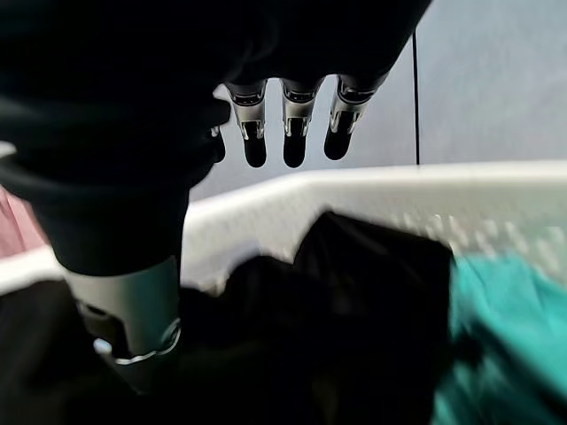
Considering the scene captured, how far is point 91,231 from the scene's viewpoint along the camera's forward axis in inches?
2.19

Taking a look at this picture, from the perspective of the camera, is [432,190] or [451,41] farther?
[451,41]

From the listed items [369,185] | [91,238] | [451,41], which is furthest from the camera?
[451,41]

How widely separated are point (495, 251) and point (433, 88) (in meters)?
0.362

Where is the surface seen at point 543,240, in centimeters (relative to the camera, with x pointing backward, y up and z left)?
(-18.6, -1.0, -18.3)

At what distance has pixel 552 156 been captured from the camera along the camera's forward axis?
377mm

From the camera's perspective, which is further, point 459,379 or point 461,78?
point 461,78

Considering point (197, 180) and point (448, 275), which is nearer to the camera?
point (197, 180)

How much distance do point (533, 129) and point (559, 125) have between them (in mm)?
27

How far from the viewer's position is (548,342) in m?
0.124

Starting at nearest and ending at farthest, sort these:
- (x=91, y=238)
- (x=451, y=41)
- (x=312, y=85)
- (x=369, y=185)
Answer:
1. (x=91, y=238)
2. (x=312, y=85)
3. (x=369, y=185)
4. (x=451, y=41)

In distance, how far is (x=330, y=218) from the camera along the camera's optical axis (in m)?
0.252

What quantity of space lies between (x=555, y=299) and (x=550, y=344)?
0.035m

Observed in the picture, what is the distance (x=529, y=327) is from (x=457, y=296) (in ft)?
0.135

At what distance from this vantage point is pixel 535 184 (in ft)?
0.603

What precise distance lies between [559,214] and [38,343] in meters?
0.294

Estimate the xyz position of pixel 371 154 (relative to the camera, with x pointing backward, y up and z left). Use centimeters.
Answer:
(-57.0, 14.5, -20.7)

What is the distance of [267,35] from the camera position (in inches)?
2.44

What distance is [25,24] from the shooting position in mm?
36

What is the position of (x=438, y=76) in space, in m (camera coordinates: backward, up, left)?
(-0.448, 0.238, -0.270)

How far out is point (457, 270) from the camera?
187 millimetres

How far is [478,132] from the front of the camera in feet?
1.420

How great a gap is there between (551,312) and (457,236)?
0.307 feet
